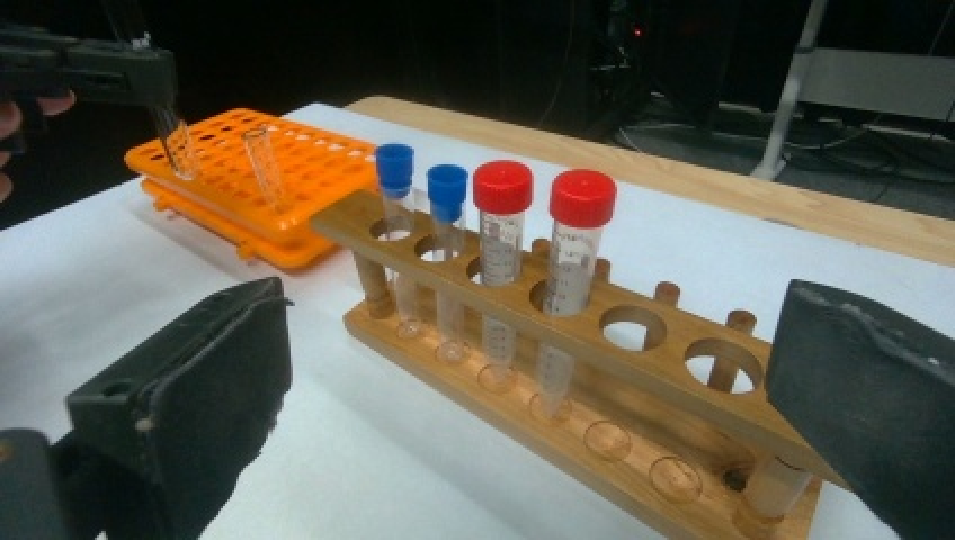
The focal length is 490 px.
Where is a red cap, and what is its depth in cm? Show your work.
Pixel: (584, 187)
Edge pixels: (553, 194), (613, 203)
Span in the image = sqrt((613 - 553)^2 + (203 - 194)^2) = 61 px
Actual span: about 1.9 cm
Depth = focal length * actual span / span in the image = 490 * 1.9 / 61 = 15.3 cm
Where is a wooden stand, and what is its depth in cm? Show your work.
Pixel: (658, 437)
Edge pixels: (348, 196), (815, 494)
Span in the image = sqrt((815 - 348)^2 + (494 - 196)^2) = 554 px
Actual span: about 24.4 cm
Depth = focal length * actual span / span in the image = 490 * 24.4 / 554 = 21.6 cm
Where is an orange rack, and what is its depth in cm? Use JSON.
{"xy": [327, 160], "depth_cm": 38.6}
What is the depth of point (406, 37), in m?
1.540
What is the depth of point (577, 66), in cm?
151.4
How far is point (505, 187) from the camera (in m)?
0.161
